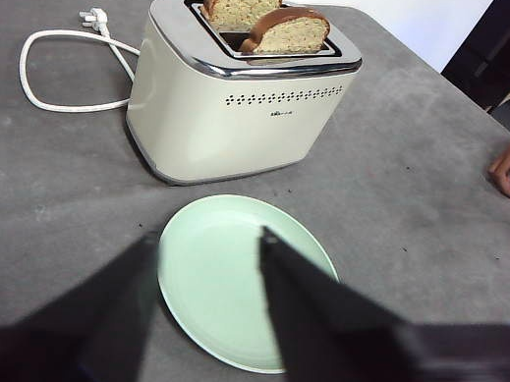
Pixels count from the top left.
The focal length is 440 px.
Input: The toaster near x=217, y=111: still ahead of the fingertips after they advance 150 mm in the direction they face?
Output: Yes
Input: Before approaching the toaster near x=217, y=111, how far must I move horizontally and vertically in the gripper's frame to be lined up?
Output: Right 0.7 cm, then down 4.9 cm
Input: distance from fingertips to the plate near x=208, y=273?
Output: 34.5 cm
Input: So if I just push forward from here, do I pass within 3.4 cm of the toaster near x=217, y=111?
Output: No
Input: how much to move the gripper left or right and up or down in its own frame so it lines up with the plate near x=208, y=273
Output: Left 0.2 cm, then down 21.0 cm
